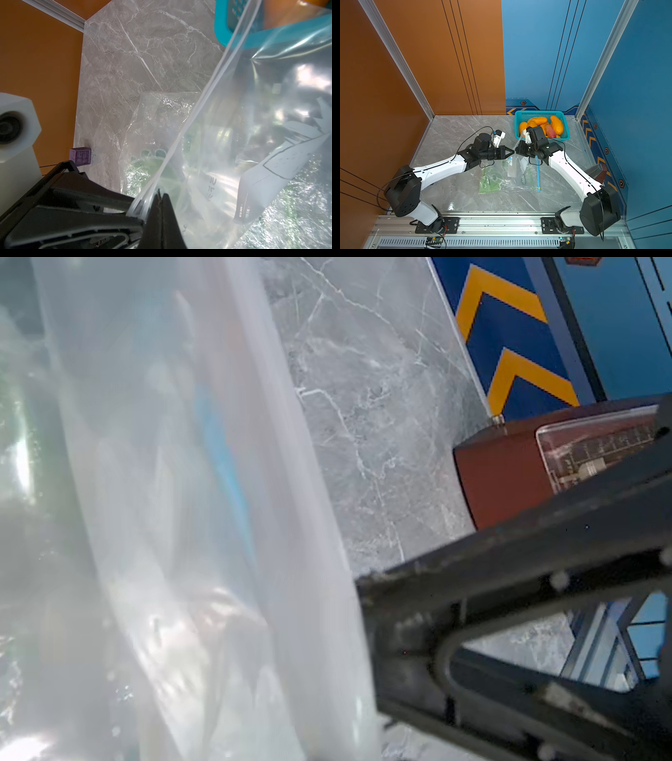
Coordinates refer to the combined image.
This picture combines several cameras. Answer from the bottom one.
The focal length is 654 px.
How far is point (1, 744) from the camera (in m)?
0.23
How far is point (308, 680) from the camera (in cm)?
9.1
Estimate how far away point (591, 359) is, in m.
0.60
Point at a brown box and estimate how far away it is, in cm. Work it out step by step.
Position in the image: (500, 479)
Edges: (461, 490), (657, 398)
Size in pixels = √((657 − 461)² + (490 − 398)²) = 217 px
Physical size ≈ 15.5 cm
Depth = focal length × physical size / size in pixels = 654 × 15.5 / 217 = 46.7 cm
